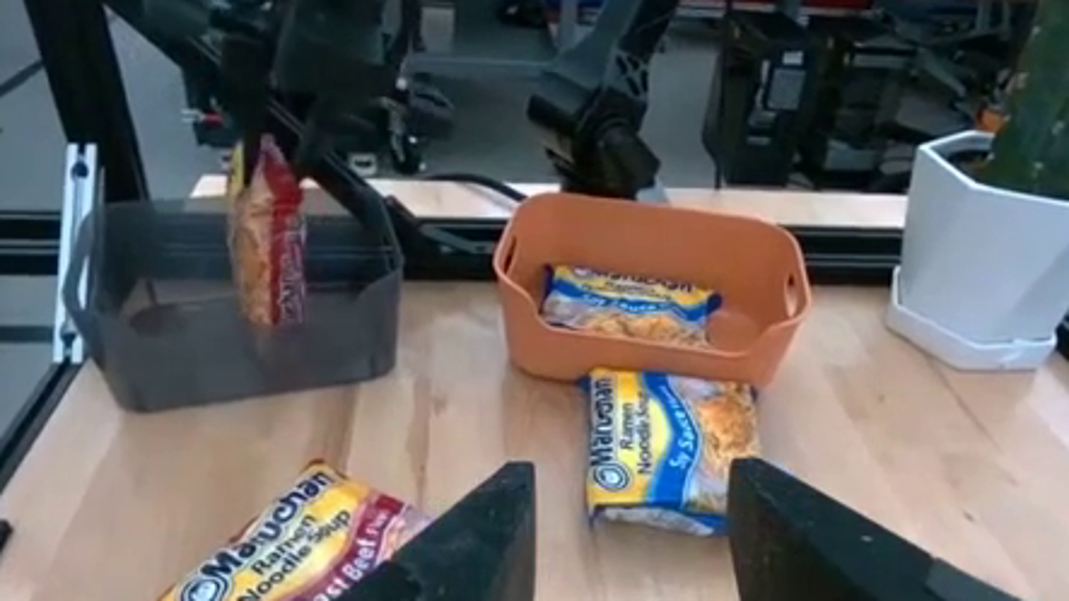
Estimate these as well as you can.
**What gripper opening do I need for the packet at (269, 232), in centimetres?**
~4.2 cm

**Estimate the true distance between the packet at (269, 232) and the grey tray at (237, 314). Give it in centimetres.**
~5.2 cm

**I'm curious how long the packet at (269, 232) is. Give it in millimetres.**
~112 mm

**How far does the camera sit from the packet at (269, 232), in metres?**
~0.459 m

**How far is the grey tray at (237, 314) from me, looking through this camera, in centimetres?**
~46.1 cm

